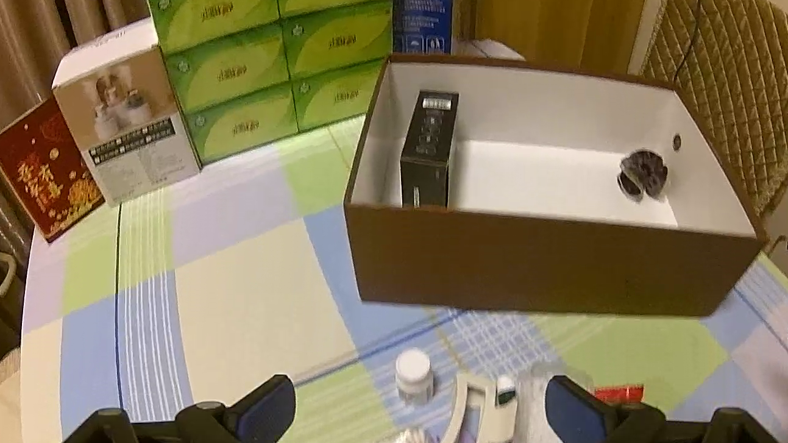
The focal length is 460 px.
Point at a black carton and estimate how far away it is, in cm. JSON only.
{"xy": [427, 153], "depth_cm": 39.5}
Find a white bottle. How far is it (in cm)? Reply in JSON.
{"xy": [412, 375], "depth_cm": 30.7}
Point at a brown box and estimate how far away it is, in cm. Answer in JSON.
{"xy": [553, 273], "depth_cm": 34.0}
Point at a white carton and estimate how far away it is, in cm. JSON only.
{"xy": [124, 129], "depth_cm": 40.9}
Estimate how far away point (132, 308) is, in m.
0.383
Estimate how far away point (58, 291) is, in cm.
38.9
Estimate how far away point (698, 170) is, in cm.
40.3
